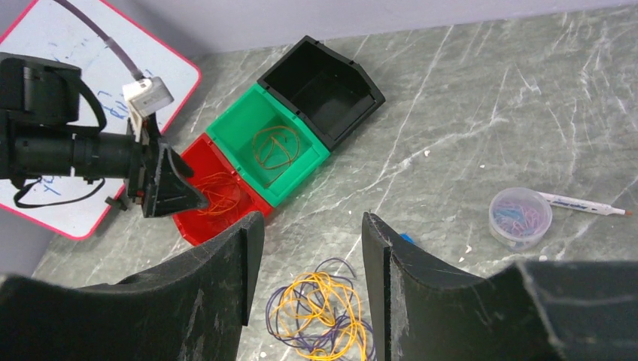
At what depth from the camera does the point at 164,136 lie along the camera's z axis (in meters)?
0.716

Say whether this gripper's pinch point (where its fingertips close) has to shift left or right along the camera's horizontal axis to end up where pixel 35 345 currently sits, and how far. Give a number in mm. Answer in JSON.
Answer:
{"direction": "left", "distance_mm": 26}

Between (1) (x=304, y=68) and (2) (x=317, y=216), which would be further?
(1) (x=304, y=68)

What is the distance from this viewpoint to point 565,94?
0.439 meters

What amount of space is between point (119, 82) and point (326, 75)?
0.410 m

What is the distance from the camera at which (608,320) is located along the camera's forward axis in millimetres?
31

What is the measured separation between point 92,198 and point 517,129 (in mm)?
747

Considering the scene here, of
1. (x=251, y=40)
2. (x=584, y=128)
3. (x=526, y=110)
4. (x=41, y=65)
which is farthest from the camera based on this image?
(x=251, y=40)

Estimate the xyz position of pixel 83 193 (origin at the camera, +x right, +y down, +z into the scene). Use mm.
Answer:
(-466, 28, 623)

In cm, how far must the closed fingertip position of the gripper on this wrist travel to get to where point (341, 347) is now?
32.0

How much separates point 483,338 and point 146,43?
2.545 ft

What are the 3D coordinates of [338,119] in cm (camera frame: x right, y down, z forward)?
(2.3, -10.2, 55.7)

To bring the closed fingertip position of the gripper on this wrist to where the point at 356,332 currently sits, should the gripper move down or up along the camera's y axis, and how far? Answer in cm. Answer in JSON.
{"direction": "down", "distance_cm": 17.1}

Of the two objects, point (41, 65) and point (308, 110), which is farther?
point (308, 110)

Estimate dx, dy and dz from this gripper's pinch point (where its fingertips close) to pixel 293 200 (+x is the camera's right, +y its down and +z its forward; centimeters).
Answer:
(-4.5, 1.6, 37.4)

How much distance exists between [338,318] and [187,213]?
29.0 cm

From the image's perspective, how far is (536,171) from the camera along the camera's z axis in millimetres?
411

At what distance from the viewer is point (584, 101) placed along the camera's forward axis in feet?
1.397

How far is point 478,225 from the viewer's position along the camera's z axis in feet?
1.340

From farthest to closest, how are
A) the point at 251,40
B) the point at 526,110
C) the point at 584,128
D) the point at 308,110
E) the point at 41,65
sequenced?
the point at 251,40, the point at 308,110, the point at 526,110, the point at 584,128, the point at 41,65

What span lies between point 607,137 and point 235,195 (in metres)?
0.538

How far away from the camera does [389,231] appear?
4.52 inches

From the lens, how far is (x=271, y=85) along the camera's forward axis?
0.573 meters

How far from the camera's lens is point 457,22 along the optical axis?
556 millimetres

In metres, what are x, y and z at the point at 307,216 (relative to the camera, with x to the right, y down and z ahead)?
(-0.027, 0.058, 0.501)

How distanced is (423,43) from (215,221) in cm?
47.3
